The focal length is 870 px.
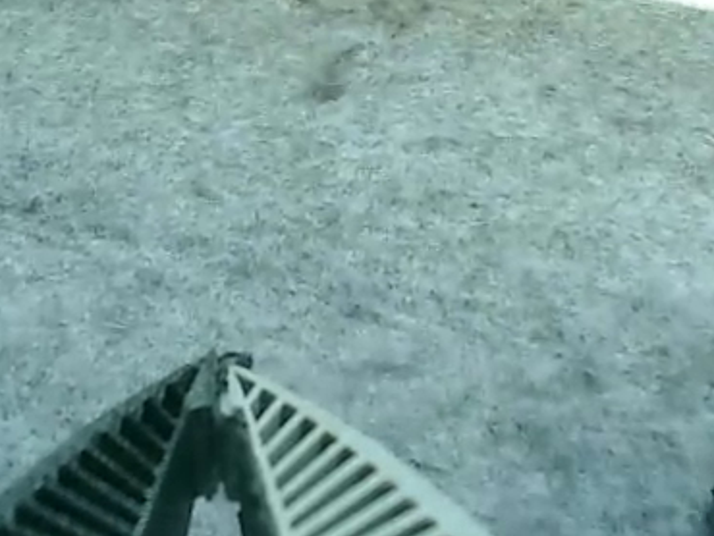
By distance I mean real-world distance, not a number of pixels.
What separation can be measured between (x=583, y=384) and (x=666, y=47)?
132mm

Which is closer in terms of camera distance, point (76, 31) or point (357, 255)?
point (357, 255)

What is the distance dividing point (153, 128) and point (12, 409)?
9.6cm

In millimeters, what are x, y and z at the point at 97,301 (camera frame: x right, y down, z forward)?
(-67, 9, 220)

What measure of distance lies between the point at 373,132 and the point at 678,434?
0.12m

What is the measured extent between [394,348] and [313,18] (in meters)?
0.13

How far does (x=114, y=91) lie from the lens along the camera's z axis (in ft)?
0.86

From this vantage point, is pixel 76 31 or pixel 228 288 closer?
pixel 228 288

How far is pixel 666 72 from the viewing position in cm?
28.4

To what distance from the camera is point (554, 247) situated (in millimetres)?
240

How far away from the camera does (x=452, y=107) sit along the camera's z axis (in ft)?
0.88

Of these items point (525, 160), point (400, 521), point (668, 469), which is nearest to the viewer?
point (400, 521)

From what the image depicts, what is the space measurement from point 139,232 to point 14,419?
6.0 cm

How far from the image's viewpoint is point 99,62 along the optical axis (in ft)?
0.89

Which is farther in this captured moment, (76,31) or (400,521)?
(76,31)

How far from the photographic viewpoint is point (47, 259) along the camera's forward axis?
226 mm

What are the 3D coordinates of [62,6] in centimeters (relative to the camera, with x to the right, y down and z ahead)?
(-9.9, -8.9, 28.5)

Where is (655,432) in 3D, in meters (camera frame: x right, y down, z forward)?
(0.068, 0.038, 0.212)

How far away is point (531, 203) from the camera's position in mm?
248

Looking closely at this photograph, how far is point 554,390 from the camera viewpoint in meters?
0.22

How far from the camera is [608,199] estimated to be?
0.825 ft

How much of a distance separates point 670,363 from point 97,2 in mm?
209

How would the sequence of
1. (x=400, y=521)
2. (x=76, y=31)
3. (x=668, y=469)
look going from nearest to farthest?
(x=400, y=521), (x=668, y=469), (x=76, y=31)
